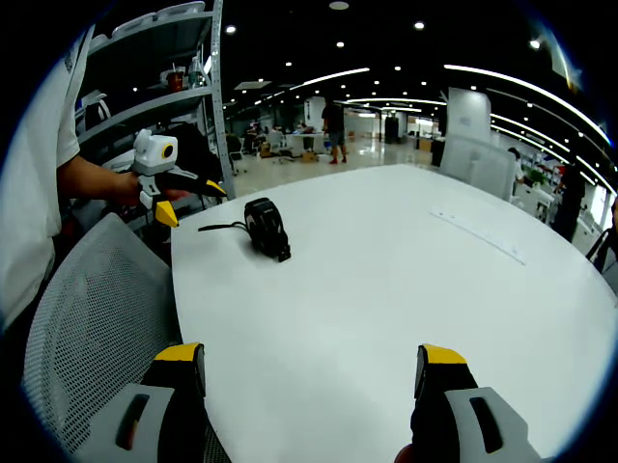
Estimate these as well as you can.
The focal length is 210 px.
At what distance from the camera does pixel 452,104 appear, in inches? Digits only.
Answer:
102.2
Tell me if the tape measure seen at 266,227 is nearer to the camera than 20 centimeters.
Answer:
no
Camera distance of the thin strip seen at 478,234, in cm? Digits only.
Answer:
35.8
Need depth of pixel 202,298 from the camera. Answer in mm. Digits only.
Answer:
265
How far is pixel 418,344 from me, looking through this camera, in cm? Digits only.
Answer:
18.1
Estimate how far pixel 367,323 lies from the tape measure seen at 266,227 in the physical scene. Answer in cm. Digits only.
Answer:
21.4
